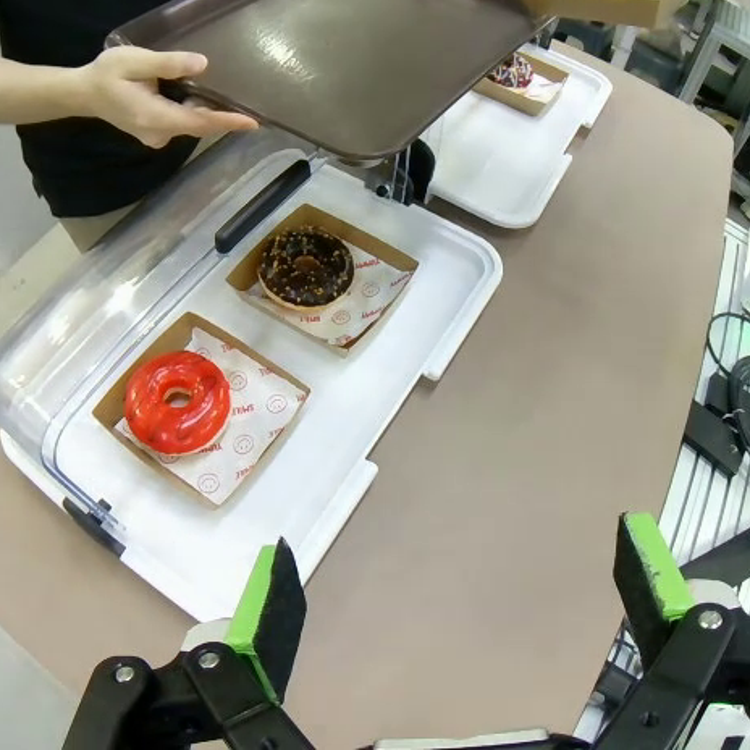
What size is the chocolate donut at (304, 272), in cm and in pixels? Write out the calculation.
True span ~ 8.9 cm
Edge pixels: (262, 253), (349, 283)
Span in the image = sqrt((349 - 262)**2 + (283 - 253)**2) = 92 px
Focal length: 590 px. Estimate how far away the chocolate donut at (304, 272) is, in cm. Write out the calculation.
Distance from the camera = focal length * true span / span in the image = 590 * 8.9 / 92 = 57.1 cm
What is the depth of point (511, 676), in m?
0.420
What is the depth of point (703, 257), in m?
0.697
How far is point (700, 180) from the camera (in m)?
0.788
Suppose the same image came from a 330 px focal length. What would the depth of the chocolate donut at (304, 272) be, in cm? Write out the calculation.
Distance from the camera = focal length * true span / span in the image = 330 * 8.9 / 92 = 31.9 cm
